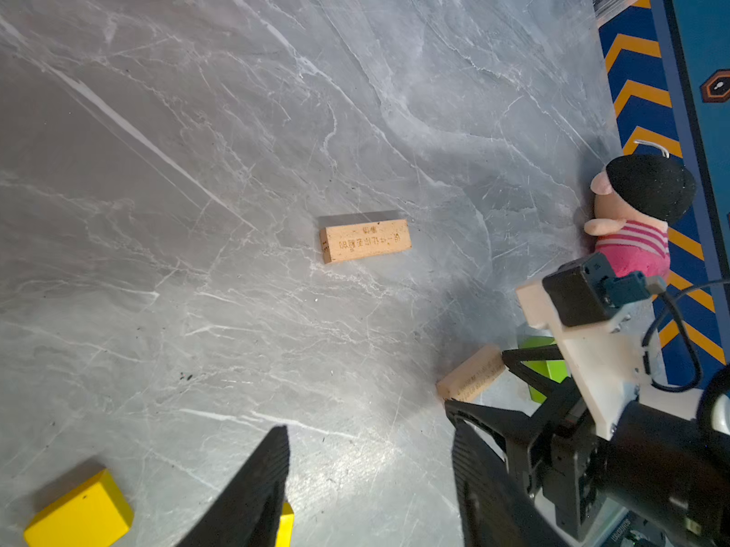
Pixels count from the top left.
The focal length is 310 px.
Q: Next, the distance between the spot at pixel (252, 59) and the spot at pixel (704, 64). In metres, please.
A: 0.685 metres
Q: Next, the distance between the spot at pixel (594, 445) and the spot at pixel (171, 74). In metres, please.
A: 0.339 metres
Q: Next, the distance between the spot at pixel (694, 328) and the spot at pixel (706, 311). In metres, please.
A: 0.035 metres
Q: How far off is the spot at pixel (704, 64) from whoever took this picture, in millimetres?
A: 467 millimetres
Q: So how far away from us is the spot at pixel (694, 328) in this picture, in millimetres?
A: 525 millimetres
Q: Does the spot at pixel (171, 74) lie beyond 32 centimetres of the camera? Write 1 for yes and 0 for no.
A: 0
